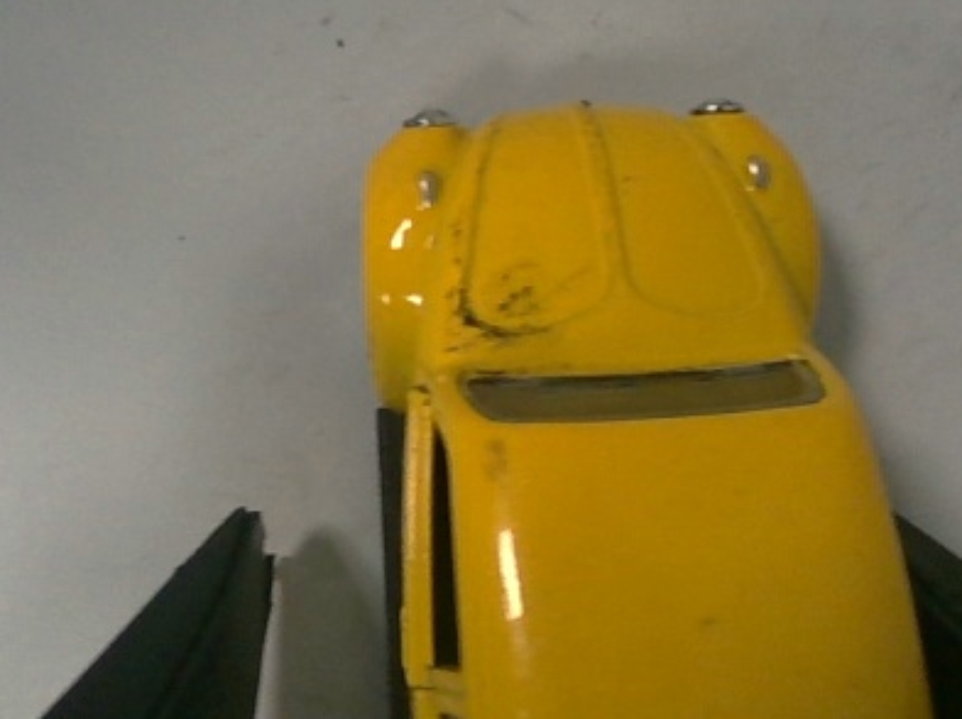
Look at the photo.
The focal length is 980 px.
(1) How far should the hand move laterally to line up with the car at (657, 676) in cm? Return JSON. Positive means left.
Solution: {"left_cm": -0.9}
